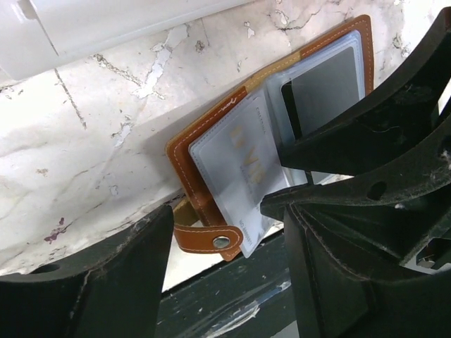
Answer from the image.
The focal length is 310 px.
Determine if the brown card holder near (196, 208) is positioned left of the end effector. Reply YES or NO.
YES
The wallet near (288, 100) — left of the gripper or not? Reply YES or NO.
NO
With 10 cm more along my pointing direction, would I still be short of the wallet near (288, 100)? Reply YES or NO.
NO
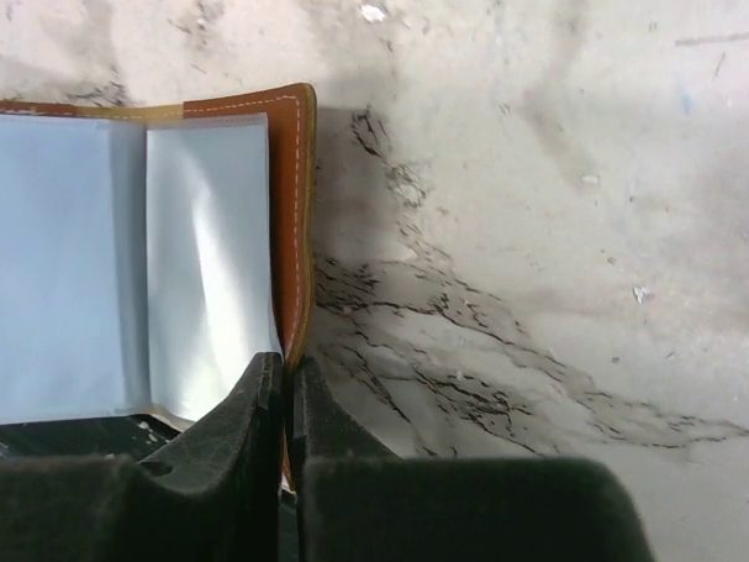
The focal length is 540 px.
With 3 cm more along my pointing direction, would I still be short of the brown card holder near (286, 104)? Reply YES or NO.
YES
